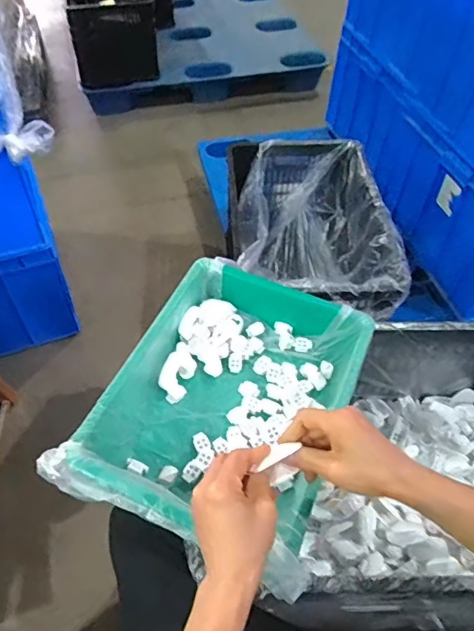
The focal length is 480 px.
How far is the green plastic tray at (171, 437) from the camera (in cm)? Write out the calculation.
Edge pixels: (38, 458), (306, 590)
True size ≈ 37.5 cm
Size in the image = sqrt((306 - 38)^2 + (590 - 458)^2) = 299 px
Depth = focal length * true size / size in the image = 480 * 37.5 / 299 = 60.2 cm
